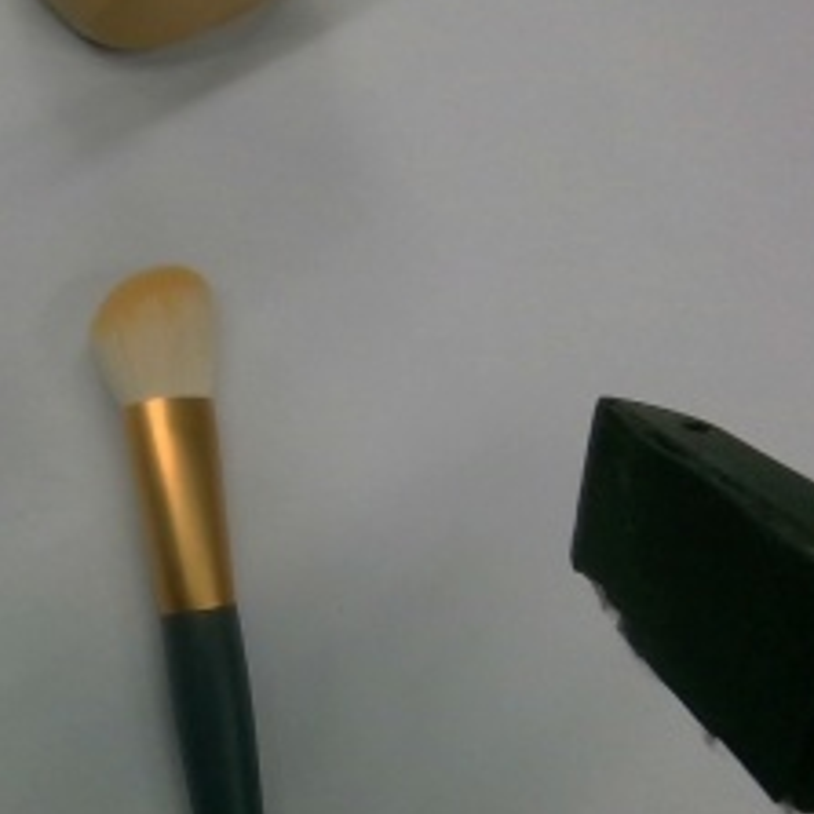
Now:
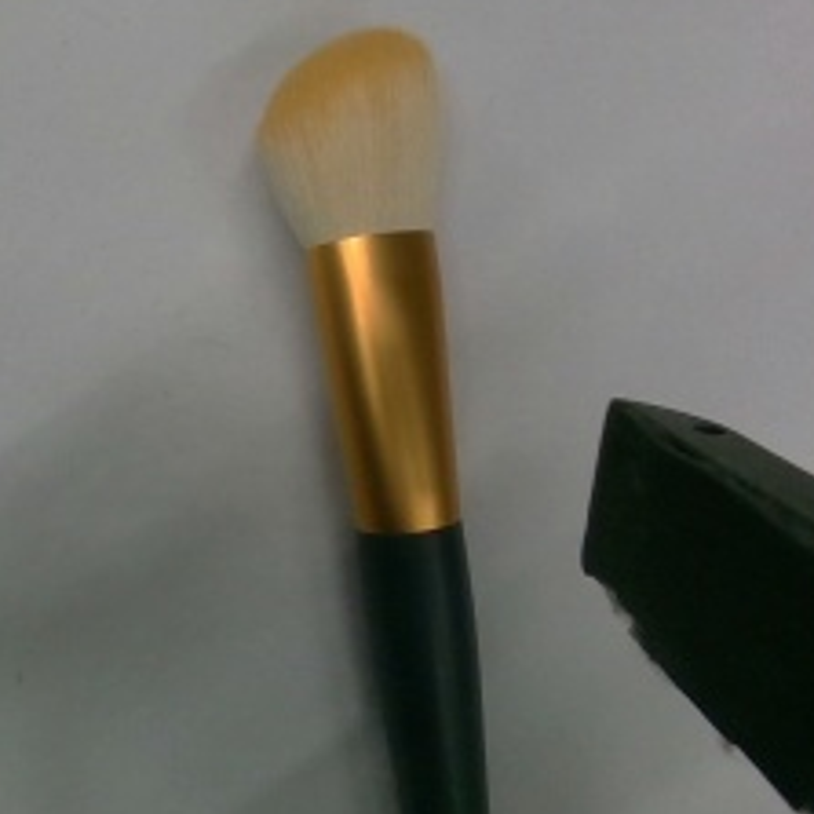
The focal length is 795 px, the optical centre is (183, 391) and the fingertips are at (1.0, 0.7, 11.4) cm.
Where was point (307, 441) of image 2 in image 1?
[125, 551]
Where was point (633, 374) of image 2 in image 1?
[361, 498]
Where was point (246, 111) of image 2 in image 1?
[82, 316]
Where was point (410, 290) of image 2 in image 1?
[196, 438]
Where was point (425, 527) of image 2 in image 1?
[209, 604]
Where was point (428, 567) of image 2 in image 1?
[213, 641]
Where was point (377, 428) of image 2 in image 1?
[175, 533]
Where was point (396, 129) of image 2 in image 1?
[181, 328]
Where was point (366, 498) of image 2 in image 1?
[167, 587]
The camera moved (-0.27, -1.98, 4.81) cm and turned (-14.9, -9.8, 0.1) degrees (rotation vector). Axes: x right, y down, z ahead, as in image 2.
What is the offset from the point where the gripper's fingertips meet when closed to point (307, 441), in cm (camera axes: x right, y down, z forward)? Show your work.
In image 1: (125, 551)
Lens distortion: small
With the camera's turn undone = (125, 551) rotated by (14.9, 9.8, -0.1) degrees = (262, 342)
Disparity in y = 342 − 441 = -99 px
Pixels from centre = 342 − 391 = -49 px
Depth = (focal length × move down − pixels from centre × move ahead) ÷ disparity = (795 × (-1.98) − (-49) × 4.81) ÷ (-99) = (-1574.1 − (-235.69)) ÷ (-99) = -1338.41 ÷ (-99) = 13.5 cm
Right of the camera = (x − centre x) × depth ÷ focal length = (307 − 183) × 13.5 ÷ 795 = 2.1 cm
Down from the camera = (y − centre y) × depth ÷ focal length = (441 − 391) × 13.5 ÷ 795 = 0.8 cm
Offset = (right, down, depth) − fingertips = (2.1, 0.8, 13.5) − (1.0, 0.7, 11.4) = (1.1, 0.1, 2.1) cm
Would the fingertips close on that exact spot? no
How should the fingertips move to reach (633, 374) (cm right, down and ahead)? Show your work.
In image 1: (361, 498)
Lens distortion: small
With the camera's turn undone = (361, 498) rotated by (14.9, 9.8, -0.1) degrees = (511, 289)
Disparity in x = 511 − 633 = -122 px
Pixels from centre = 511 − 183 = 328 px
Depth = (focal length × move right − pixels from centre × move ahead) ÷ disparity = (795 × (-0.27) − 328 × 4.81) ÷ (-122) = (-214.65 − 1577.68) ÷ (-122) = -1792.33 ÷ (-122) = 14.7 cm
Right of the camera = (x − centre x) × depth ÷ focal length = (633 − 183) × 14.7 ÷ 795 = 8.3 cm
Down from the camera = (y − centre y) × depth ÷ focal length = (374 − 391) × 14.7 ÷ 795 = -0.3 cm
Offset = (right, down, depth) − fingertips = (8.3, -0.3, 14.7) − (1.0, 0.7, 11.4) = (7.3, -1.0, 3.3) cm
Would the fingertips close on that exact spot? no
